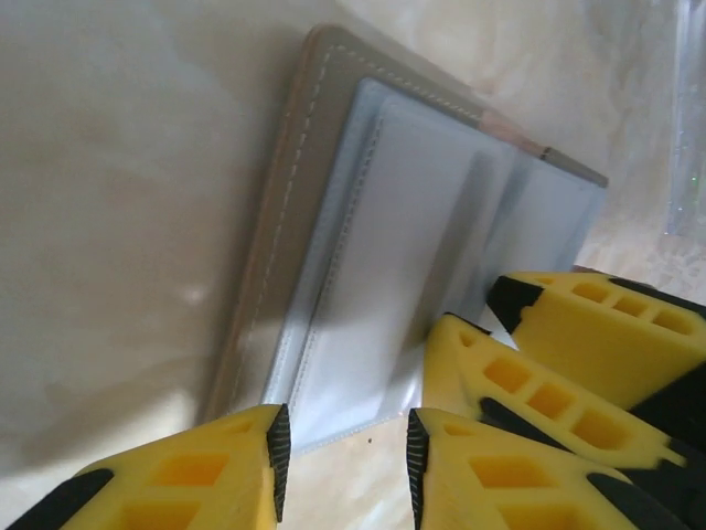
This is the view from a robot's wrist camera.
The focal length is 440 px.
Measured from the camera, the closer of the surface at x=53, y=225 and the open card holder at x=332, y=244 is the surface at x=53, y=225.
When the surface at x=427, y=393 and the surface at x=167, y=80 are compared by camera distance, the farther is the surface at x=427, y=393.
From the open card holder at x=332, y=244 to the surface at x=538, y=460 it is 6 cm.
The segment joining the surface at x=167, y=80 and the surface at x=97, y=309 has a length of 4 cm.
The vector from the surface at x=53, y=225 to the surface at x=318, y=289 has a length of 5 cm.
